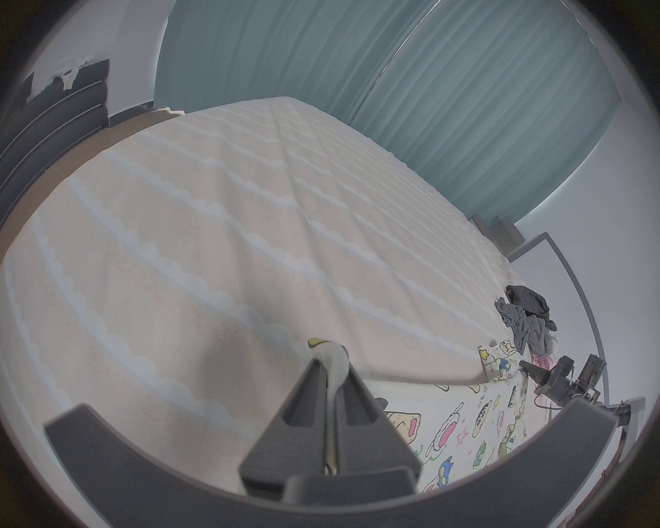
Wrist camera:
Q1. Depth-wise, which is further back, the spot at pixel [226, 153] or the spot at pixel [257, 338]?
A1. the spot at pixel [226, 153]

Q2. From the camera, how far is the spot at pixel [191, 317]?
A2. 111 mm

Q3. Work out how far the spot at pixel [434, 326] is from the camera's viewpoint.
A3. 240 mm

